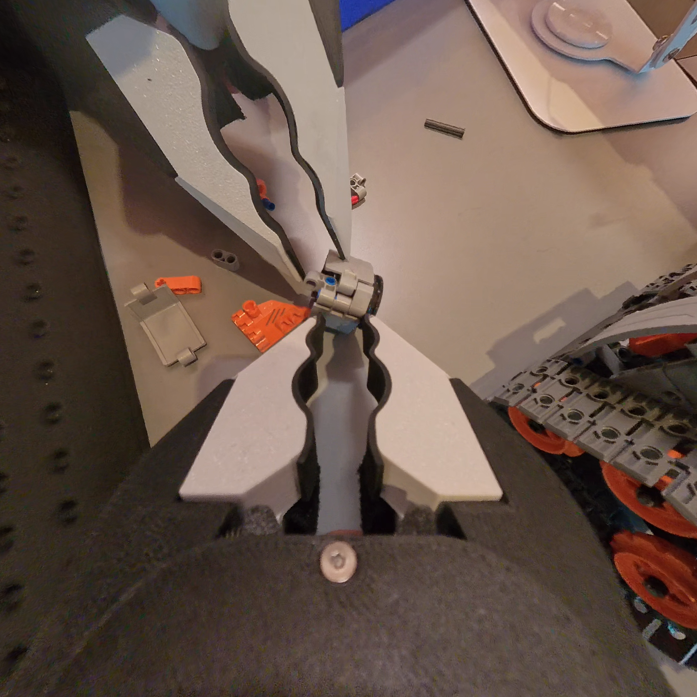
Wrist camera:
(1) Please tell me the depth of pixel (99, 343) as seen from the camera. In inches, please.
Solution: about 6.1 in
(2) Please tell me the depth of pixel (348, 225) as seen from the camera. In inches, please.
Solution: about 5.6 in
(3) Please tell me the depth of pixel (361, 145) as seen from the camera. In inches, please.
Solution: about 9.1 in
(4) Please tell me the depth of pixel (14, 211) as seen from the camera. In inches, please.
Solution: about 6.4 in
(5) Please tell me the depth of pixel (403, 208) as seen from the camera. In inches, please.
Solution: about 8.5 in
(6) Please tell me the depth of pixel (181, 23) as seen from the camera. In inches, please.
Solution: about 4.3 in
